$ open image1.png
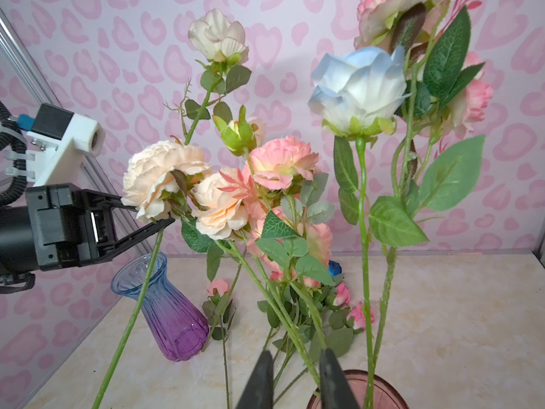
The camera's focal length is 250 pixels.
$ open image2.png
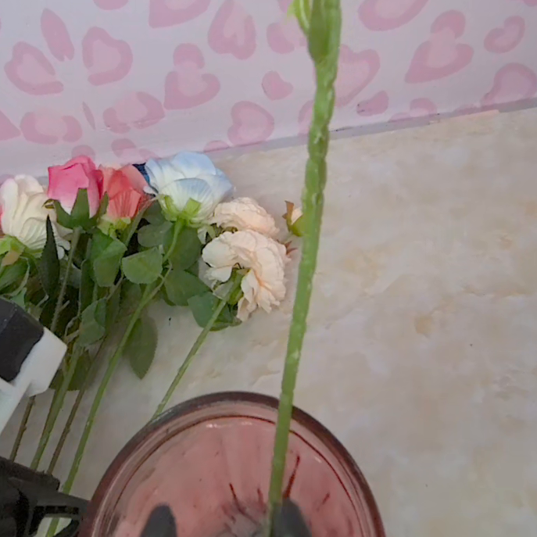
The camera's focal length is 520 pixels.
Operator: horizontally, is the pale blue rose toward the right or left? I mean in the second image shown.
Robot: Left
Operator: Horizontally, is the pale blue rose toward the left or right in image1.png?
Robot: Right
